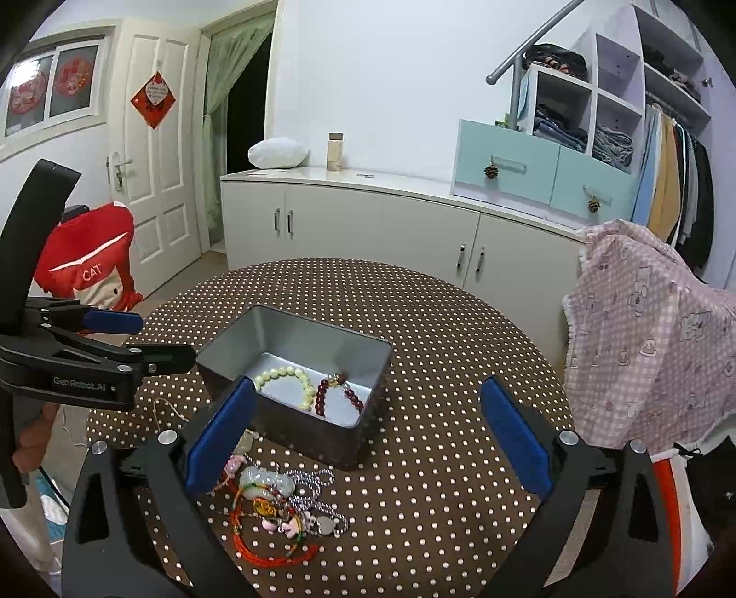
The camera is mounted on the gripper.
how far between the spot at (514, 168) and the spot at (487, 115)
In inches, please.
Looks like 18.1 inches.
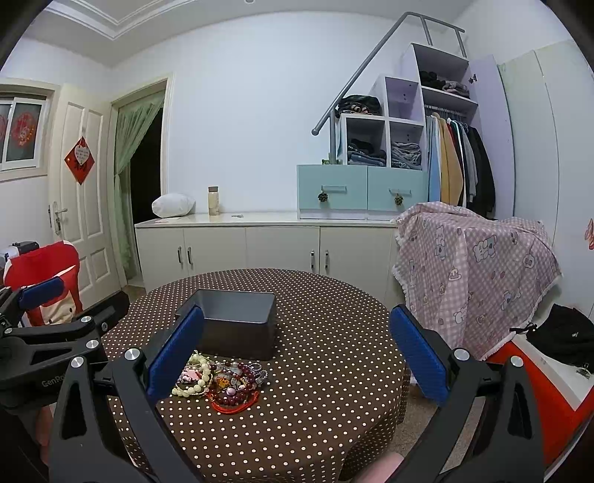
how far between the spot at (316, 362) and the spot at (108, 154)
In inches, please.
Looks like 100.7 inches.
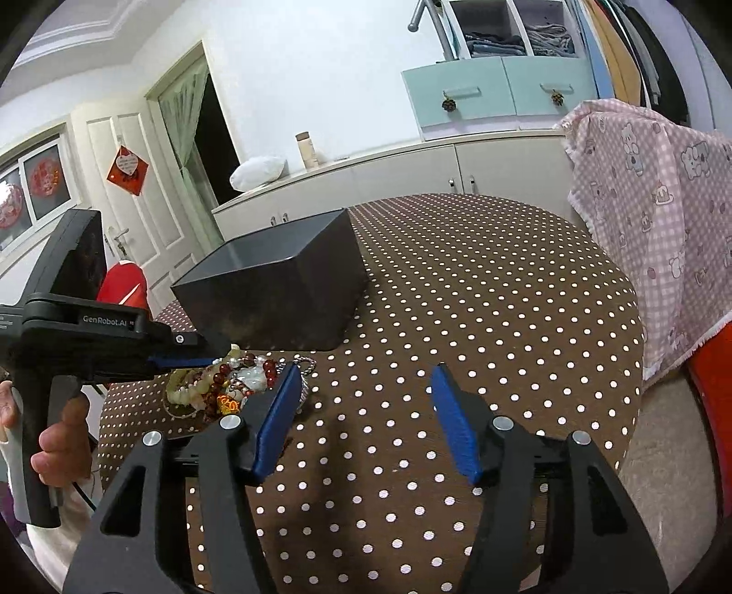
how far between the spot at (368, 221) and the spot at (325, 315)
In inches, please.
Looks like 10.4 inches.
